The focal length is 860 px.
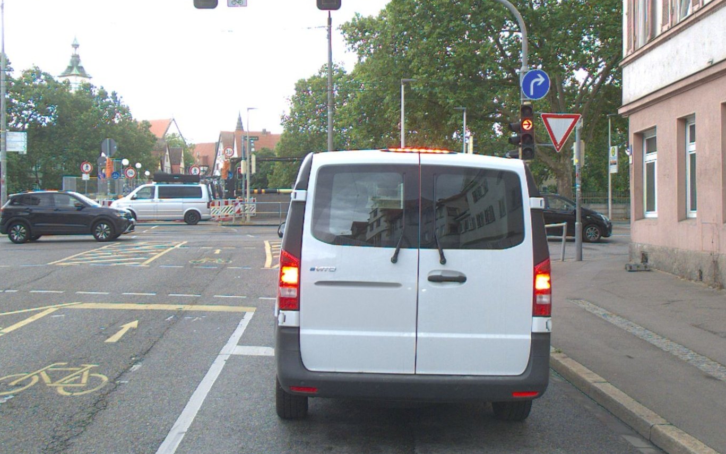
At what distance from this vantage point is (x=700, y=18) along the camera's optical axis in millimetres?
14830

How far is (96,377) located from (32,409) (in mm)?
1111

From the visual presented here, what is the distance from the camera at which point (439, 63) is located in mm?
47620

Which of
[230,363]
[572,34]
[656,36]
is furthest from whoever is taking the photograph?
[572,34]

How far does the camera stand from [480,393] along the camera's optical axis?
5434 millimetres

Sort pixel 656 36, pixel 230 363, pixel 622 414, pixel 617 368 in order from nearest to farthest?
pixel 622 414 → pixel 617 368 → pixel 230 363 → pixel 656 36

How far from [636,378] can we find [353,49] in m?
38.9

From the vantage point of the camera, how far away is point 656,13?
17277 millimetres

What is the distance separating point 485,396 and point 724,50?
10.6m

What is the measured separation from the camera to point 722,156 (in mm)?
14091

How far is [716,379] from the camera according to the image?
7.52m

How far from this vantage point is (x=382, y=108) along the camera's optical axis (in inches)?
1946

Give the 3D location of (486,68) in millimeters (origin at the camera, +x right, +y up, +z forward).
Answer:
(5892, 7230, 40798)

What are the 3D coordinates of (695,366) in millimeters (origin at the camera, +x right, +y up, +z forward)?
(3146, -1254, 8104)

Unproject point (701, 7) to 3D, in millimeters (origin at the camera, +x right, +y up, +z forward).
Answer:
(5883, 3637, 14793)

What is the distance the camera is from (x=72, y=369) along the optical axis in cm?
781

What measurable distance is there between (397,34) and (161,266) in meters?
27.1

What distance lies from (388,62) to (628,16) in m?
24.7

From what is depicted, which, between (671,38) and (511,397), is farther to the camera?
(671,38)

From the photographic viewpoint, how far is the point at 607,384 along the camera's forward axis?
710 cm

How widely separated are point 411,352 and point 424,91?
122 feet

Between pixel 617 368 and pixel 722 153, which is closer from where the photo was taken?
pixel 617 368

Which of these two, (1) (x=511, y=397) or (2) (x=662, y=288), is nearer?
(1) (x=511, y=397)
